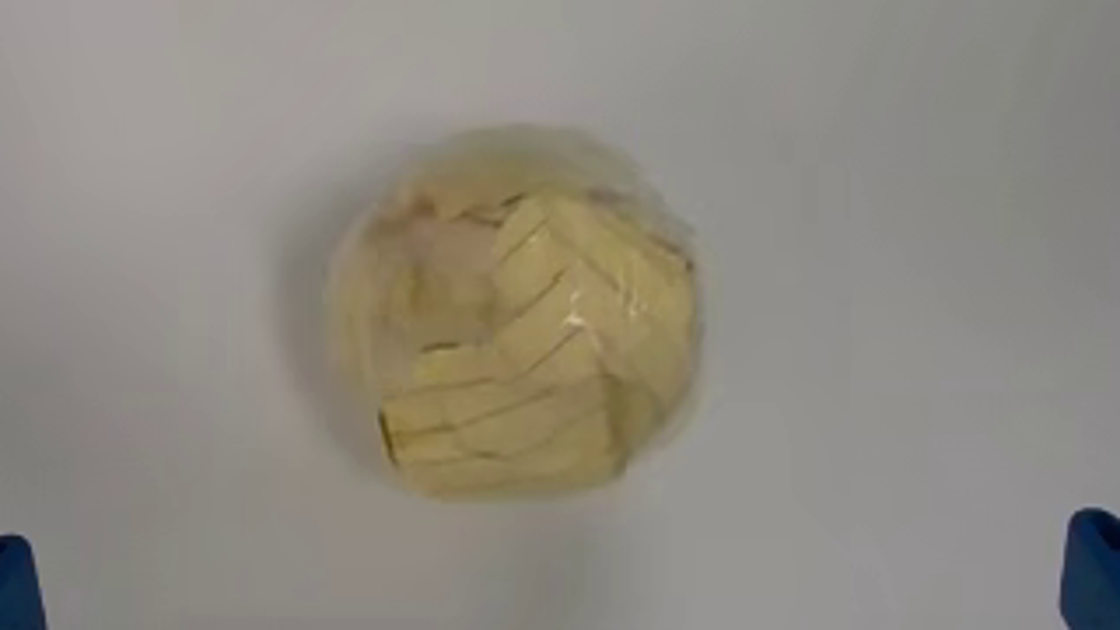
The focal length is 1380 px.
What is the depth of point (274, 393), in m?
0.254
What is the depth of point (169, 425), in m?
0.248
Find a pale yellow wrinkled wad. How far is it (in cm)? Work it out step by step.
Position in the image: (509, 313)
Endpoints: (335, 337), (693, 292)
Span in pixels = sqrt((693 - 335)^2 + (337 - 292)^2) = 361 px
Real span: about 6.0 cm
Depth = focal length * real span / span in pixels = 1380 * 6.0 / 361 = 22.9 cm
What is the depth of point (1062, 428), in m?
0.289
